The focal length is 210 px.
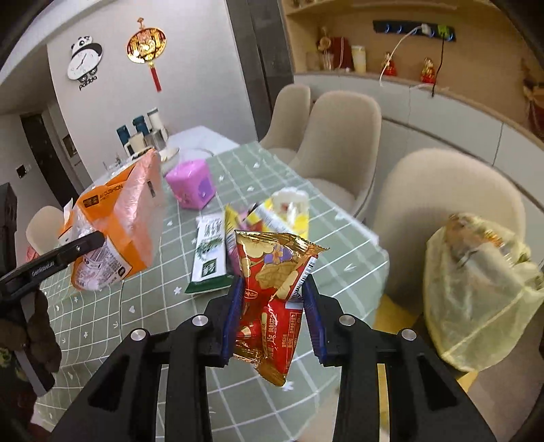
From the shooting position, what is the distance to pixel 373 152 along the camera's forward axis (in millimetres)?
705

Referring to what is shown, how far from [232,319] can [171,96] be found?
2.10 metres

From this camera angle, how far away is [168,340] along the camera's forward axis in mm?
67

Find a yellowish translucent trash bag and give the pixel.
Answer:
[476, 289]

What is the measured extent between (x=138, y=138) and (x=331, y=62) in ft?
3.99

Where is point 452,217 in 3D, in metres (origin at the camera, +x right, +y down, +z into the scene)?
(0.285, -0.017, 0.243)

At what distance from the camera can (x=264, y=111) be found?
67.73 inches

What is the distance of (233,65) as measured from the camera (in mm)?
1573

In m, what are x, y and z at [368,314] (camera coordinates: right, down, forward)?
(0.123, 0.110, 0.236)

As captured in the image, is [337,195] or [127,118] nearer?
[337,195]

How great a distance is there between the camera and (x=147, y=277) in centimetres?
32.8

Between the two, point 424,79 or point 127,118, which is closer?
point 424,79

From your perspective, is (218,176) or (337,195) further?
(337,195)

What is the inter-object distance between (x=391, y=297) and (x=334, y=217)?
28.3cm

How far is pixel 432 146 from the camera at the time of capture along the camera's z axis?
62.6 centimetres

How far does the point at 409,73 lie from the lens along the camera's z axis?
27.38 inches

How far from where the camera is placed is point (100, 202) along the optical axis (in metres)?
0.18

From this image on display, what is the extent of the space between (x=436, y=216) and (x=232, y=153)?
0.60 meters
